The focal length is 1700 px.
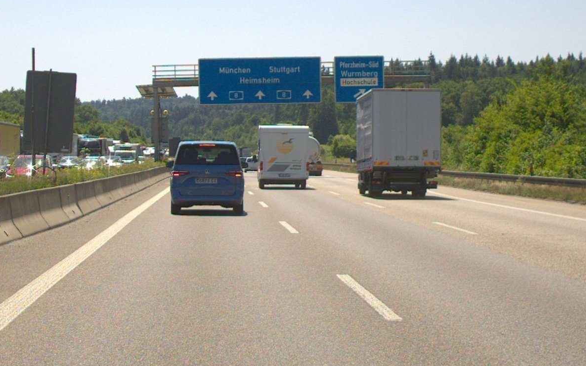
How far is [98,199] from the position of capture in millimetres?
43179

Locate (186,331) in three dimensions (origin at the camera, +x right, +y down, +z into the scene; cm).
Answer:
(-94, 130, 1497)

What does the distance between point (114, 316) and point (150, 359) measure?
130 inches

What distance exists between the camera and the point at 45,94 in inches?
1673

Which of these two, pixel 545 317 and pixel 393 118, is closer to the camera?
pixel 545 317

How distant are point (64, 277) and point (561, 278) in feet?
20.3

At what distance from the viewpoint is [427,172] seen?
61608mm

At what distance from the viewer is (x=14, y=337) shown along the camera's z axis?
14187 millimetres

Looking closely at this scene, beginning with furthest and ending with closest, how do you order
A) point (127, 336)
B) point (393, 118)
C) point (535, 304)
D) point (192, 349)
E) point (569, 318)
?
point (393, 118) > point (535, 304) > point (569, 318) > point (127, 336) > point (192, 349)

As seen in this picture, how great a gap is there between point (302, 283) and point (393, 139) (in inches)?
1624

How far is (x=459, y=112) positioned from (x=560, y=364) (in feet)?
161

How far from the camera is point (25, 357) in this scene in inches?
504

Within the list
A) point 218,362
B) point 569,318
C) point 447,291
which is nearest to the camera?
point 218,362

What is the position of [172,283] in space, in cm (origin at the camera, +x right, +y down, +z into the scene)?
(-142, 118, 2000)

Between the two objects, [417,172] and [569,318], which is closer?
[569,318]

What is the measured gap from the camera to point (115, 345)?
45.0ft

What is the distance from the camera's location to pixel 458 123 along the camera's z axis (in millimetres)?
61405

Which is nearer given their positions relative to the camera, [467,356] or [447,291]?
[467,356]

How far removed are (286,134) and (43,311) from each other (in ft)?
203

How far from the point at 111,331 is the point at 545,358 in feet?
12.6

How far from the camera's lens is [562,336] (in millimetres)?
14724

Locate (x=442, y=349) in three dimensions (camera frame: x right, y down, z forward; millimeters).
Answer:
(1194, 1323, 13678)

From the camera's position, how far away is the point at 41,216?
105 feet
